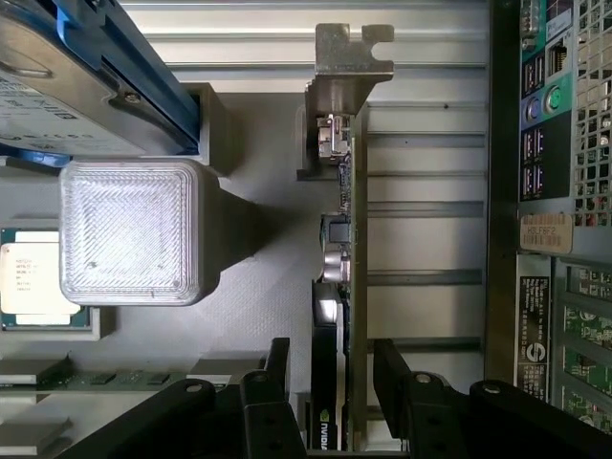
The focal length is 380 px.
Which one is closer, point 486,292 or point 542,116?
point 542,116

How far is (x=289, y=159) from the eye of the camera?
0.689 feet

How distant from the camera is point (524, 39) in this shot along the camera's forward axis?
7.33 inches

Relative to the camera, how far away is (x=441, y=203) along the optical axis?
0.22m

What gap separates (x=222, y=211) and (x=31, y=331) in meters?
0.17

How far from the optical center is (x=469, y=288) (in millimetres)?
217

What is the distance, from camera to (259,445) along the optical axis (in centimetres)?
7.7

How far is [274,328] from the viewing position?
0.21 metres

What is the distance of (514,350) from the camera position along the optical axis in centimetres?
19.9

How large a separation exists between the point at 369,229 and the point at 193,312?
109 millimetres

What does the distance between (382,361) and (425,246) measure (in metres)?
0.10

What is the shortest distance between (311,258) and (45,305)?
0.465 feet

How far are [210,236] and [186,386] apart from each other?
0.05 m

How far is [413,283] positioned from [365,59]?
15.3 cm

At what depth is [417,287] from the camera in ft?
0.71

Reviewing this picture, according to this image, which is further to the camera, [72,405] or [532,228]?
[72,405]

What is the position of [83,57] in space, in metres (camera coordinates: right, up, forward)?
(-0.053, 0.041, 0.088)

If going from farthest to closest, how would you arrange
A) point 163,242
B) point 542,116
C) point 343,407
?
point 542,116 → point 343,407 → point 163,242

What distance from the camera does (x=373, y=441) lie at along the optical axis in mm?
219

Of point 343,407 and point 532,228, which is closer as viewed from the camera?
point 343,407

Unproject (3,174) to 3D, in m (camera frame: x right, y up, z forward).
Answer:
(-0.157, 0.030, 0.193)

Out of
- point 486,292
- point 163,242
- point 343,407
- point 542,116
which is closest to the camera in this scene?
point 163,242

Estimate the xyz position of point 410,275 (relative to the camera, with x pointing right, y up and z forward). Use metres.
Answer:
(0.060, -0.024, 0.217)
